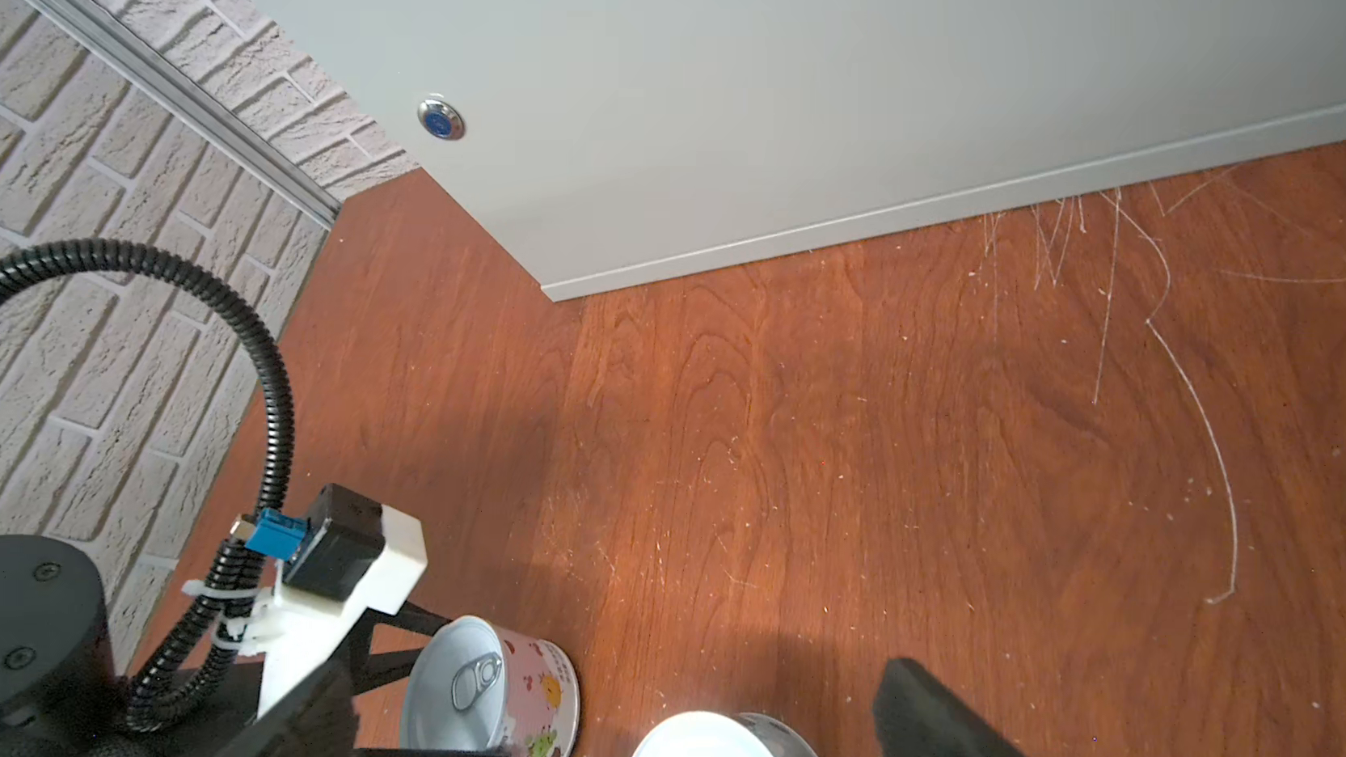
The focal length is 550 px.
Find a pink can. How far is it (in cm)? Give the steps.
Location: (491, 683)
Opposite edges: (413, 665), (574, 739)
Size in pixels = √((574 − 413)² + (739 − 665)²) = 177 px
Physical size ≈ 9.4 cm
Distance = focal length × physical size ÷ size in pixels = 550 × 9.4 ÷ 177 = 29.2 cm
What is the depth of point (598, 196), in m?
0.353
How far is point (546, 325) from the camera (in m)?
0.465
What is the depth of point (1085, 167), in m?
0.272
